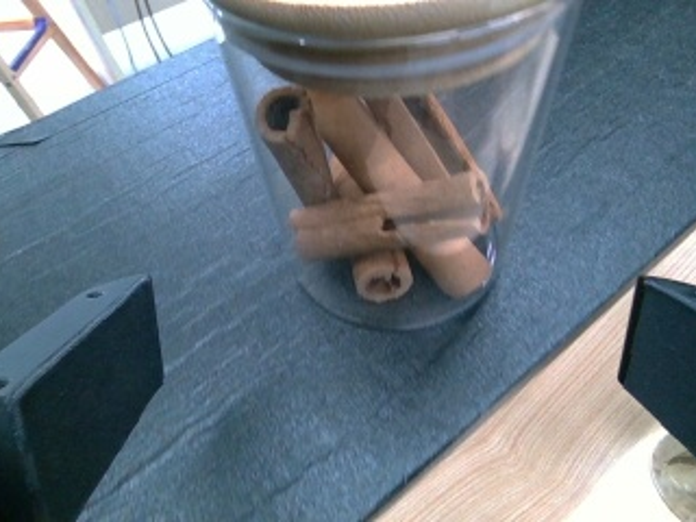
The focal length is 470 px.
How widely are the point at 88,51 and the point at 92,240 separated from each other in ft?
6.294

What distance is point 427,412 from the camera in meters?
0.117

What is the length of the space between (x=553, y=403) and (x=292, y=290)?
0.243 metres

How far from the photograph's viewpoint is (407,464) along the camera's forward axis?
11.0cm

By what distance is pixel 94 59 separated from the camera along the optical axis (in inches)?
67.48

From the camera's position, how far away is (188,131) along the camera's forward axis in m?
0.199

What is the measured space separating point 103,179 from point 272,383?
0.384 ft

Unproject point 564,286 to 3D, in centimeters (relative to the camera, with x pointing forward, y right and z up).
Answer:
(13.4, 6.2, -0.7)

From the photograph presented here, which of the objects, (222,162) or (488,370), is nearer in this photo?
(488,370)

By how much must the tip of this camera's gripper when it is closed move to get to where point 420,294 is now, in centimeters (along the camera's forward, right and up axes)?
(1.3, 1.0, -0.2)

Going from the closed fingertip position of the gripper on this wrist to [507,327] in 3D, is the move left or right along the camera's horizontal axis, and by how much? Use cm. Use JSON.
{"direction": "right", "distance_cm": 3.4}

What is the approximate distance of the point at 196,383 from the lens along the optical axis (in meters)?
0.130

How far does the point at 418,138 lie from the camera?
0.304ft

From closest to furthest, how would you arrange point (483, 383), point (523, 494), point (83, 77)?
1. point (483, 383)
2. point (523, 494)
3. point (83, 77)

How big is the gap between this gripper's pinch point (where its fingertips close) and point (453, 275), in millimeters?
21

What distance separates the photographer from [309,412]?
0.121 m

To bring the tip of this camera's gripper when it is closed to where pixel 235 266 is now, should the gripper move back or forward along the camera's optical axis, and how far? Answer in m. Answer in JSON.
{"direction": "forward", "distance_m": 0.040}

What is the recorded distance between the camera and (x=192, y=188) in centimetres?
17.7

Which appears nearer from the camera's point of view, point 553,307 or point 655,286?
point 655,286

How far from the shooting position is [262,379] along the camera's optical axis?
128 mm

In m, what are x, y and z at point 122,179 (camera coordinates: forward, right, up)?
(0.184, -0.089, 0.032)

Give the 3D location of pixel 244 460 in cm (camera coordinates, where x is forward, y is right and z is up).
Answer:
(11.6, -2.6, -4.9)

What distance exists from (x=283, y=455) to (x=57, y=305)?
0.092m

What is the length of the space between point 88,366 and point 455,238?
82 mm

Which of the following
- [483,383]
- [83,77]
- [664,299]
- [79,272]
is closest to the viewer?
[664,299]

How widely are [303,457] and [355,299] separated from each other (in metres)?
0.042
